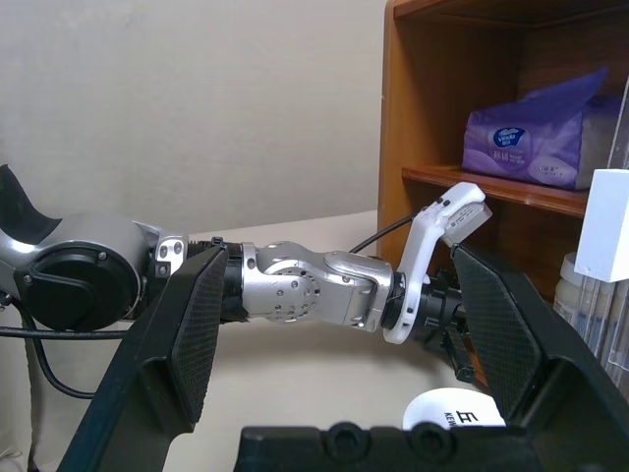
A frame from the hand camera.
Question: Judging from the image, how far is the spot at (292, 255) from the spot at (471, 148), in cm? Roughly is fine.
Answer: ~17 cm

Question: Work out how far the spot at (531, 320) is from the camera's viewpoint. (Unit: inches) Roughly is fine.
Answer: ~3 in

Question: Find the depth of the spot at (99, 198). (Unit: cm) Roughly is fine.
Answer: ~74 cm

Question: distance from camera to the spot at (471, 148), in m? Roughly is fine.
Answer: ~0.31 m

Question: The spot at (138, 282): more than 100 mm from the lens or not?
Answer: yes

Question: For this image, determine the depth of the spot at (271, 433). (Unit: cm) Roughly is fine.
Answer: ~6 cm

